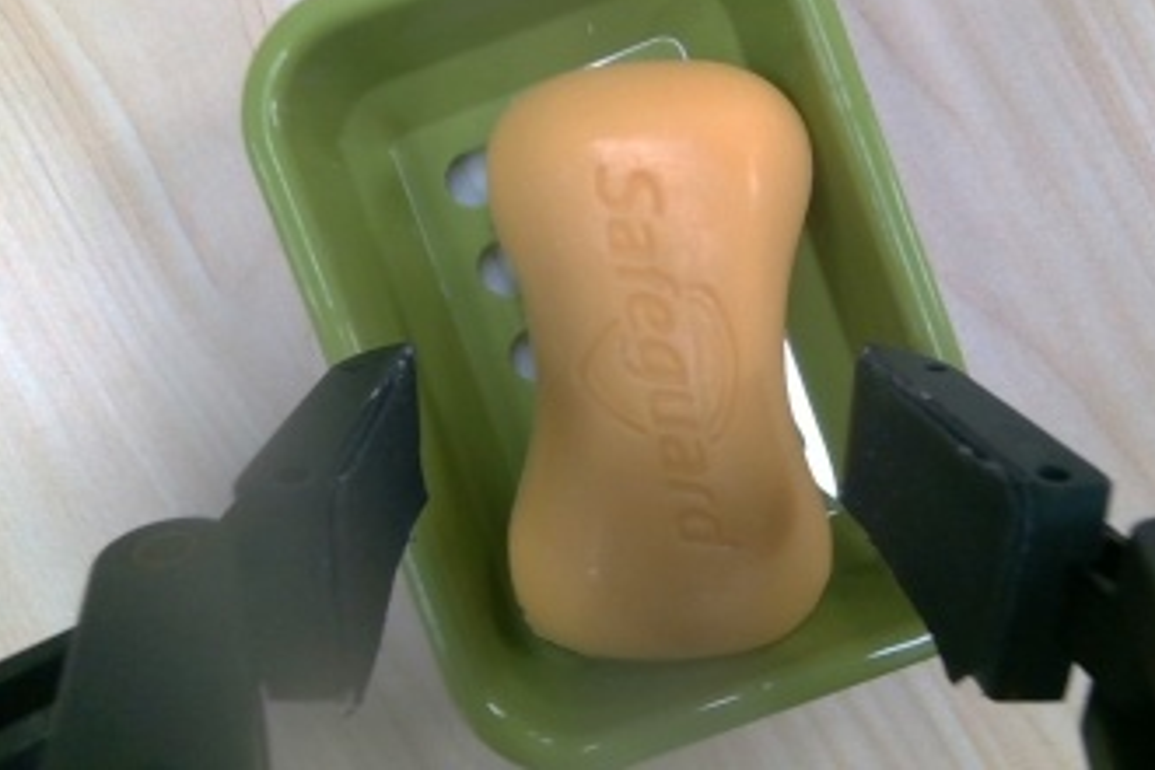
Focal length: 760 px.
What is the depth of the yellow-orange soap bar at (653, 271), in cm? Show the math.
Actual size ≈ 8.8 cm
Edges: (644, 63), (672, 654)
Size in the image = √((672 − 644)² + (654 − 63)²) = 592 px
Depth = focal length × actual size / size in the image = 760 × 8.8 / 592 = 11.3 cm
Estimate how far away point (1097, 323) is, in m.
0.153
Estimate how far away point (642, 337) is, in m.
0.108
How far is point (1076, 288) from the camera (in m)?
0.153
